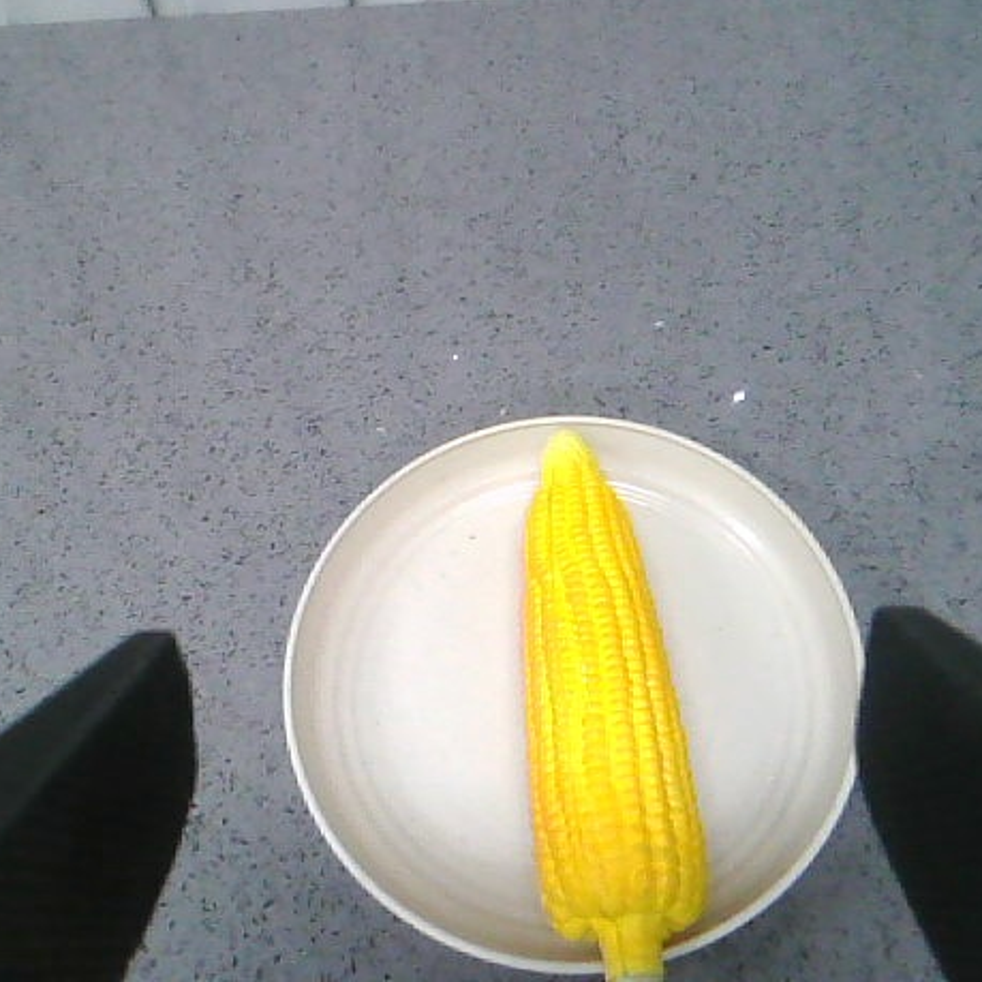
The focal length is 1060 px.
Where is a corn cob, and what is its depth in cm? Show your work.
Position in the image: (617, 816)
Edge pixels: (526, 715), (675, 695)
Size in pixels = sqrt((675 - 526)**2 + (715 - 695)**2) = 150 px
Real size ~ 4.7 cm
Distance = focal length * real size / size in pixels = 1060 * 4.7 / 150 = 33.2 cm
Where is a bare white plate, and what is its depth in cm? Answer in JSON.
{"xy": [403, 649], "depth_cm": 38.2}
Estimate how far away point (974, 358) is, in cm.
45.8
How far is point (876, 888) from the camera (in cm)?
33.7
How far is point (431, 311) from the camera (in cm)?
49.0
